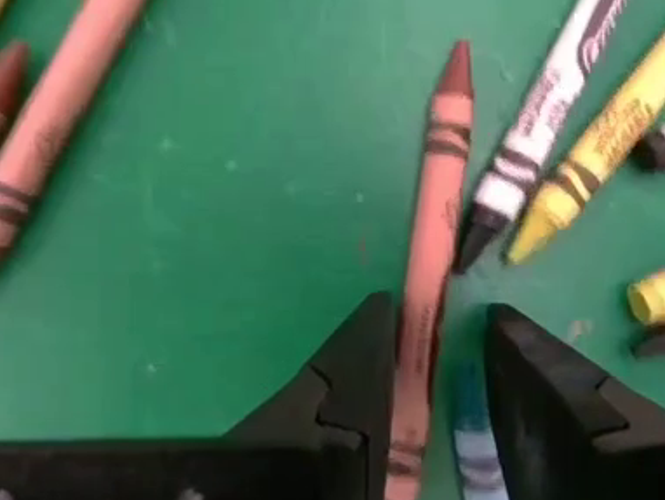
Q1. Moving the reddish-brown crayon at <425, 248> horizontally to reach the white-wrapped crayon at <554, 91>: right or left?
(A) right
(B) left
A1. A

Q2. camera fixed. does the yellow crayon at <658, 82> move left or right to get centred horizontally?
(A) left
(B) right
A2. A

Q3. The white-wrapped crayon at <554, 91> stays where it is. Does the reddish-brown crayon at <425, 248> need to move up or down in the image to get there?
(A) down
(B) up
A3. B

